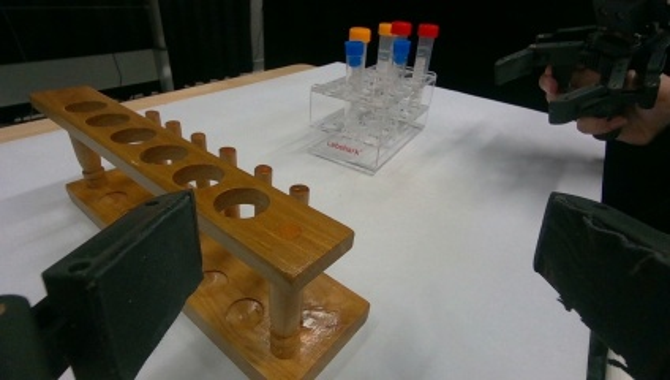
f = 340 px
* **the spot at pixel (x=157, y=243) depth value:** 7 cm
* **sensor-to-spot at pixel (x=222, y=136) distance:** 39 cm
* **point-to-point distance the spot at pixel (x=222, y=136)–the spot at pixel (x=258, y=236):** 29 cm
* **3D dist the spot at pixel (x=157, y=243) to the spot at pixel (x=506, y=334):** 20 cm
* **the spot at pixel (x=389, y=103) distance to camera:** 32 cm
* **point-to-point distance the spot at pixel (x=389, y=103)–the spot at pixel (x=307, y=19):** 124 cm
